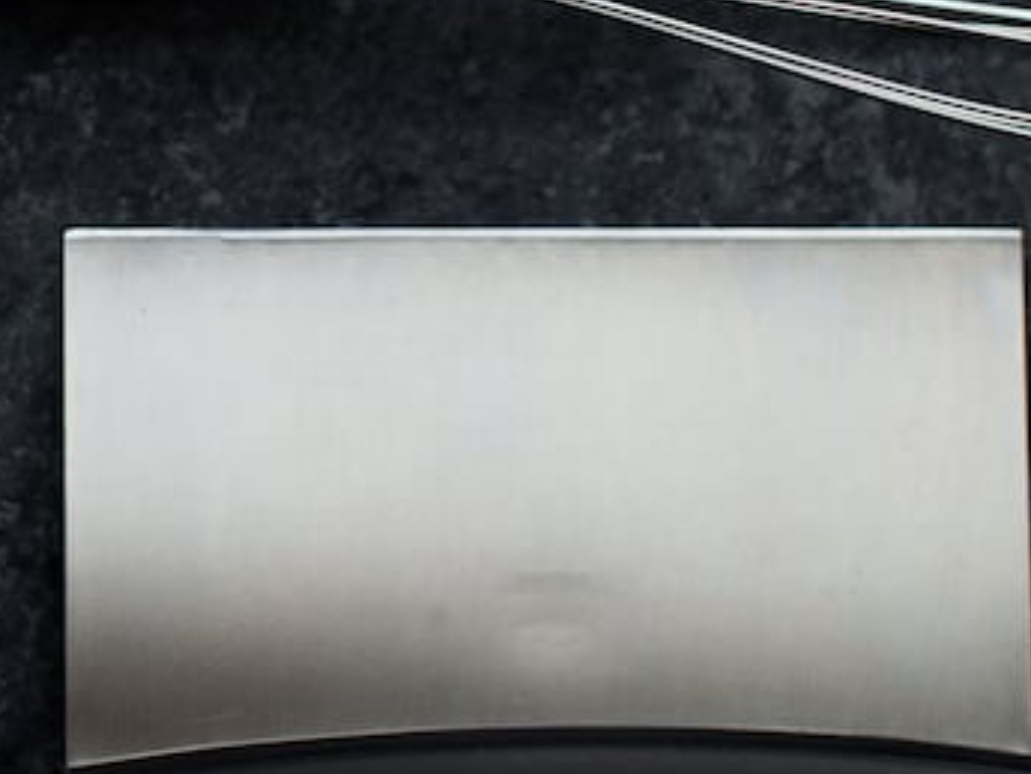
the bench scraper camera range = 562 mm
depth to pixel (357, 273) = 563 mm
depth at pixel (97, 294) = 560 mm
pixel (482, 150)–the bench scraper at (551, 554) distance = 66 mm
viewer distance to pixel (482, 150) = 567 mm
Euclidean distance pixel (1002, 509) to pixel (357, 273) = 112 mm
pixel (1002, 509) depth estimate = 566 mm
